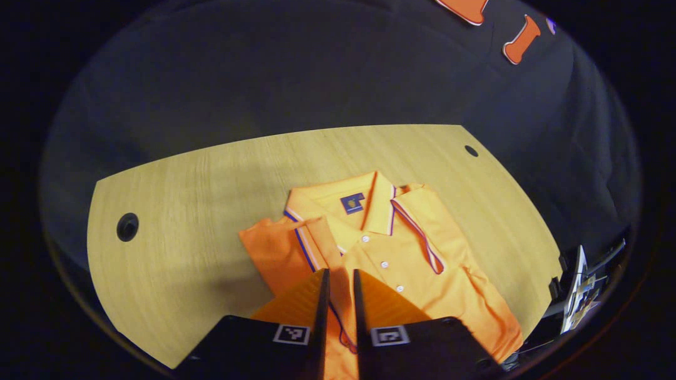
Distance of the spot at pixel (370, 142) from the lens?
The camera is separated from the spot at pixel (370, 142) by 43.2 centimetres.

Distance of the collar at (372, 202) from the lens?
The camera is separated from the collar at (372, 202) by 31.1 centimetres.

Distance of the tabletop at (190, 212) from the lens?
The camera is separated from the tabletop at (190, 212) by 24.8 centimetres.

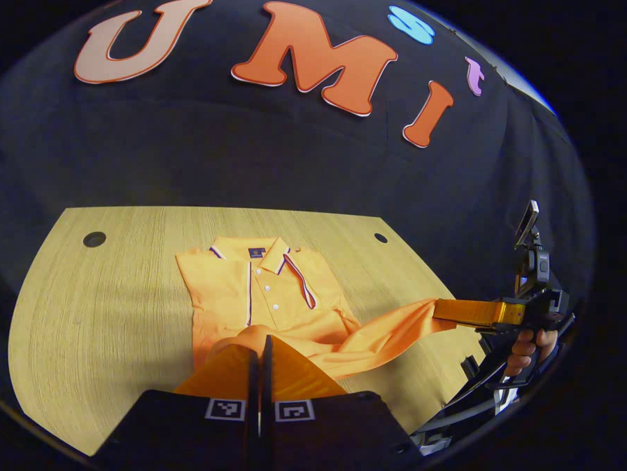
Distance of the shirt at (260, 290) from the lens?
The camera is separated from the shirt at (260, 290) by 40.2 centimetres.

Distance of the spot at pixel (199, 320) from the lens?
The camera is separated from the spot at pixel (199, 320) by 30.0 centimetres.

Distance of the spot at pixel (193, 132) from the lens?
The camera is separated from the spot at pixel (193, 132) by 38.0 centimetres.

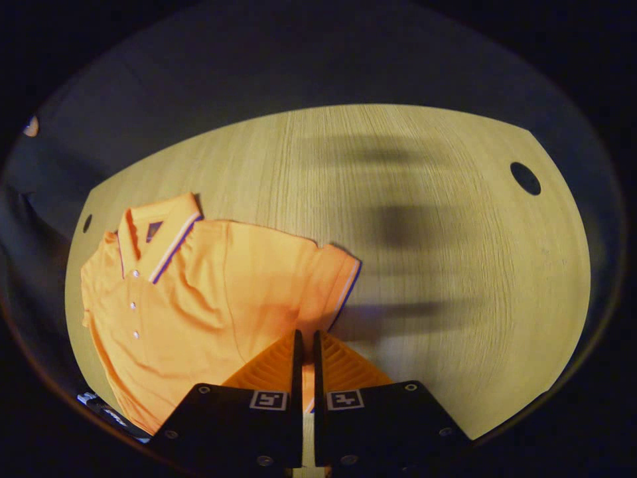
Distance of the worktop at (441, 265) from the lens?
The camera is separated from the worktop at (441, 265) by 15.1 centimetres.

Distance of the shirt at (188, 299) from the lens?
The camera is separated from the shirt at (188, 299) by 17.2 centimetres.

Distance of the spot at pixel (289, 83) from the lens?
The camera is separated from the spot at pixel (289, 83) by 20.4 centimetres.

